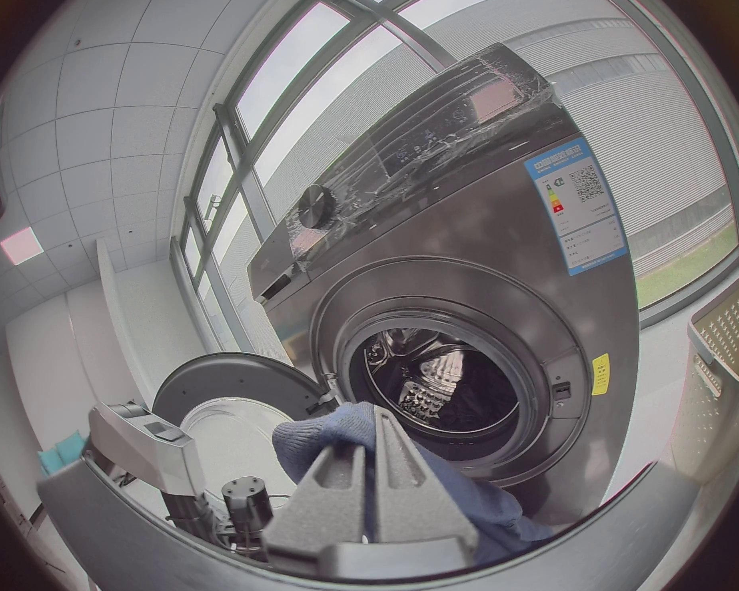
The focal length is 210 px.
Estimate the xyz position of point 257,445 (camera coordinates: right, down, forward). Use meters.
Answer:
(-0.189, 0.256, 0.276)

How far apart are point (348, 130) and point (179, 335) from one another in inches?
150.69

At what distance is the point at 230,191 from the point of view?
1.65 metres

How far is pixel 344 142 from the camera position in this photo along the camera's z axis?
1.00 m

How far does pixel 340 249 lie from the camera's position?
267 mm

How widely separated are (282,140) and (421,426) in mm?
1800

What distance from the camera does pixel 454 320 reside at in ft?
0.74

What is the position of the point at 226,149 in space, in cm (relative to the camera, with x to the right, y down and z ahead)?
(-124.9, -129.4, 136.0)

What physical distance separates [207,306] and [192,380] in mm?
3459

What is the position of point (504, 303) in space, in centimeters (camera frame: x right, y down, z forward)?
(13.9, 0.7, 19.1)

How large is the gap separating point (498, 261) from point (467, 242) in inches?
1.39

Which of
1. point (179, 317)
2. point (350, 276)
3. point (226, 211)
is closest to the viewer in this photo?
point (350, 276)

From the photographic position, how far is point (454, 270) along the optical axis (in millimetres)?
208

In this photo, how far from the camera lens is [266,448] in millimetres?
276

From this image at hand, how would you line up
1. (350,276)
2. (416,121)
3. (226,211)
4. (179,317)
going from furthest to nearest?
(179,317), (226,211), (350,276), (416,121)

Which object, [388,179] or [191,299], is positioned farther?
[191,299]

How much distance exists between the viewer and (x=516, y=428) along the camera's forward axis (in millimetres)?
216

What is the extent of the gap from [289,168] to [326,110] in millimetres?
468

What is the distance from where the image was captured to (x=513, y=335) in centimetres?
19.8

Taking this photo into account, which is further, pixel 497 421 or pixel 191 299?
pixel 191 299

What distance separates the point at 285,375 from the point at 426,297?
296mm

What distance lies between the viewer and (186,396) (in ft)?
0.95

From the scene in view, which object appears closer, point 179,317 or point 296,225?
point 296,225
